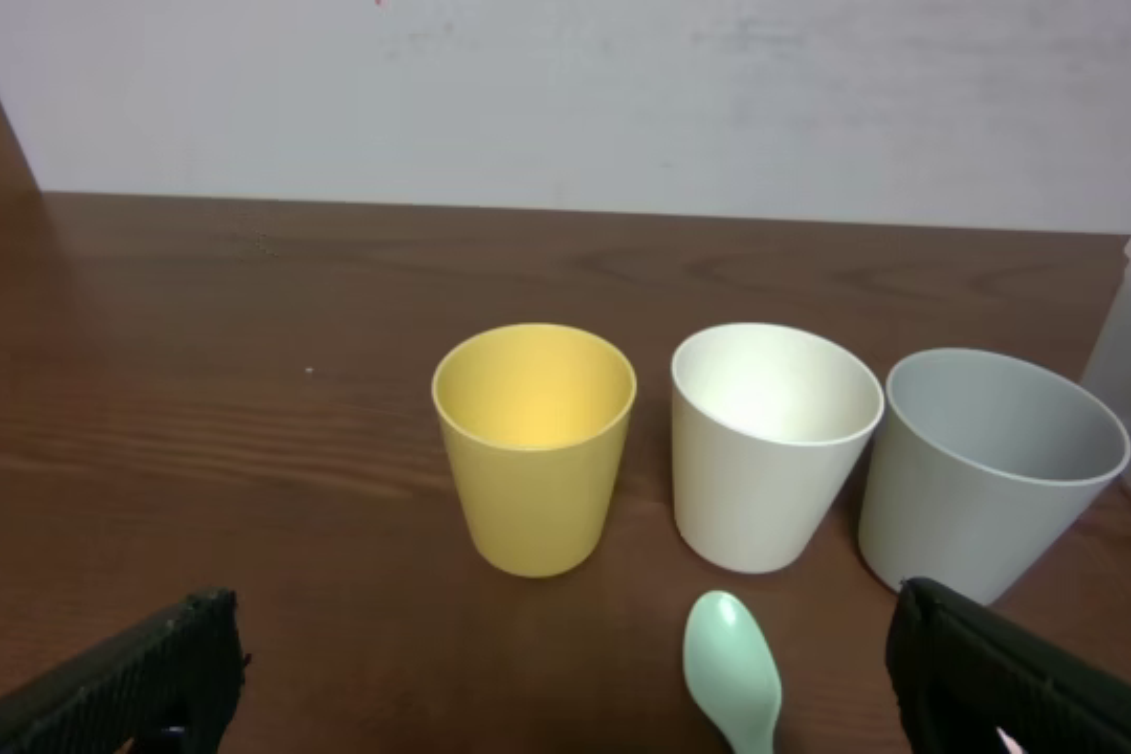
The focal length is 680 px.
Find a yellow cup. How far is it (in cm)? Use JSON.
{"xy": [535, 380], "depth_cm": 29.3}
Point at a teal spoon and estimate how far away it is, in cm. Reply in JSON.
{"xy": [729, 669], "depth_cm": 23.9}
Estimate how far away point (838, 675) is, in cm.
24.6
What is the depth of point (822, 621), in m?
0.265
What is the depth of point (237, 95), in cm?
55.5
